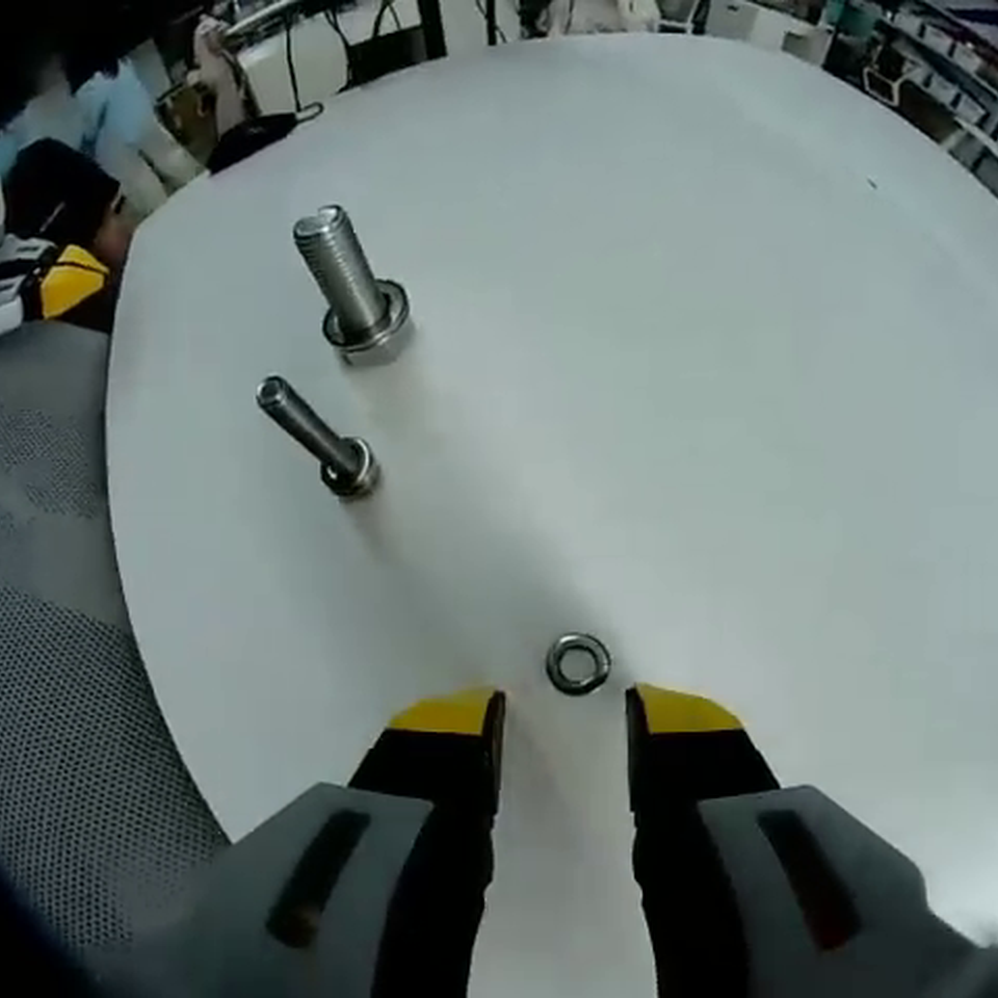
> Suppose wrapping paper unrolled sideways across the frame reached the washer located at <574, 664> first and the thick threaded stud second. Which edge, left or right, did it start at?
right
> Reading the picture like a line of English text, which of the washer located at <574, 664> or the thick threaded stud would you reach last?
the washer
